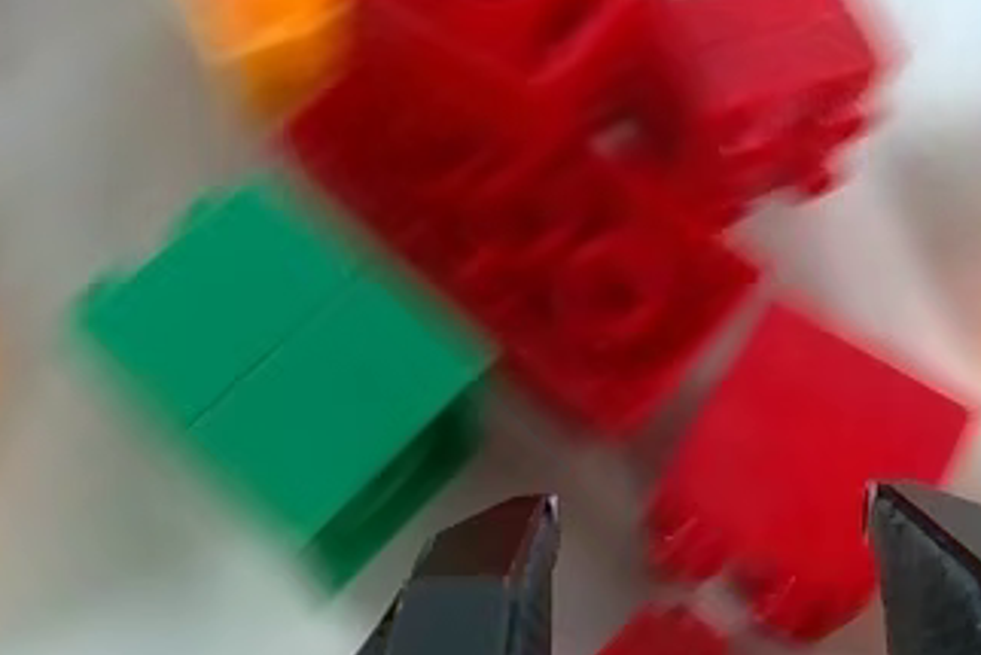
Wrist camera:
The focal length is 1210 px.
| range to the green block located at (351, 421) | 13.5cm |
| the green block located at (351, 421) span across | 3.1cm |
